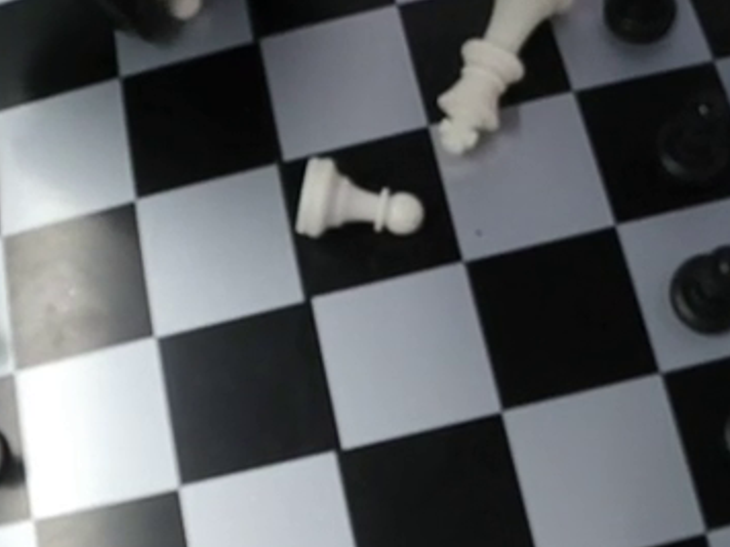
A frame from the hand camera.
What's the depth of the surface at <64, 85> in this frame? The camera is 23.5 centimetres from the surface at <64, 85>.
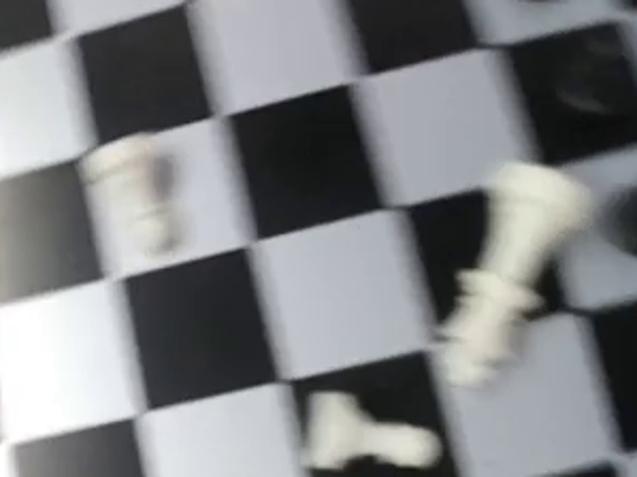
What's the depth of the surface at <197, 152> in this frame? The camera is 24.6 centimetres from the surface at <197, 152>.
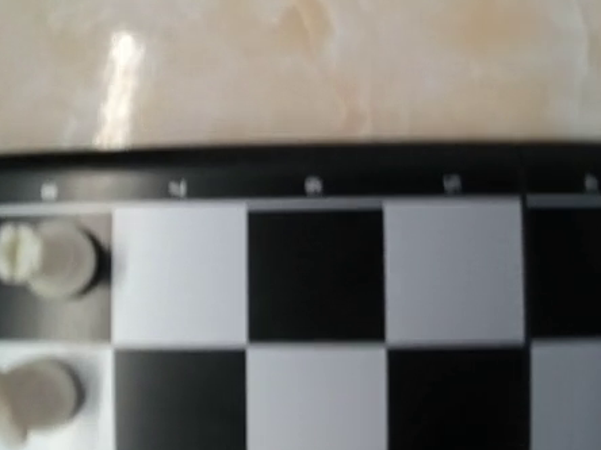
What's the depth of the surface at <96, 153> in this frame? The camera is 16.1 centimetres from the surface at <96, 153>.
